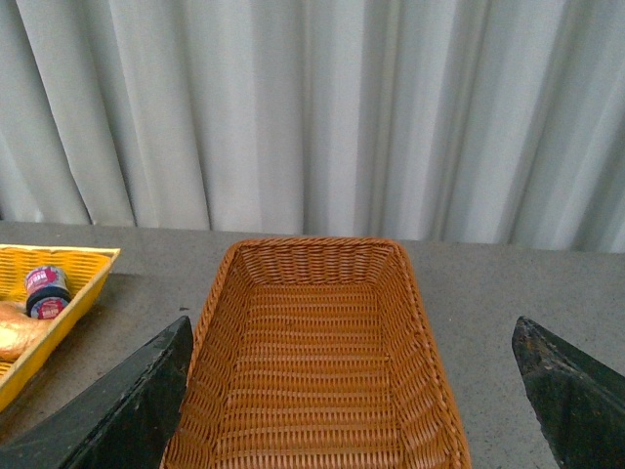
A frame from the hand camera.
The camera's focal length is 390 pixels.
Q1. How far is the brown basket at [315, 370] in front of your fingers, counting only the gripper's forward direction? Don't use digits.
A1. Twenty-two centimetres

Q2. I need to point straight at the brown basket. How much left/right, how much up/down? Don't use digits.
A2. One centimetre left and twenty-six centimetres down

